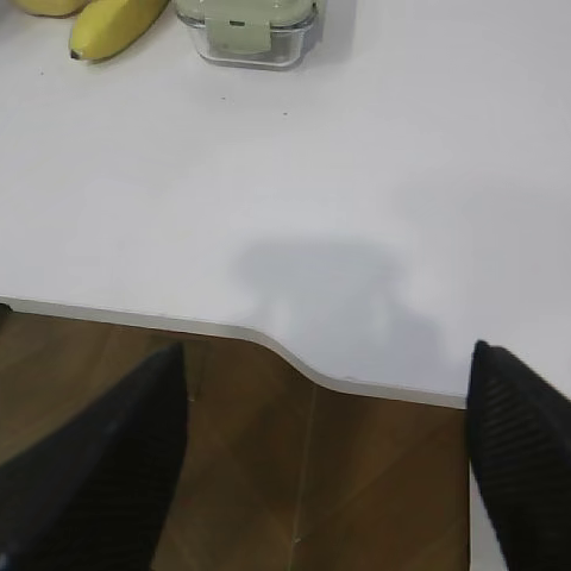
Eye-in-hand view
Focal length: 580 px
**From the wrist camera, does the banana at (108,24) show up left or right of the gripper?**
left

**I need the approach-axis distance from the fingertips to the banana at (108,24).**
roughly 38.3 cm

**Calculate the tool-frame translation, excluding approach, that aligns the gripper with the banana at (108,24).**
left: 15.7 cm; up: 5.4 cm

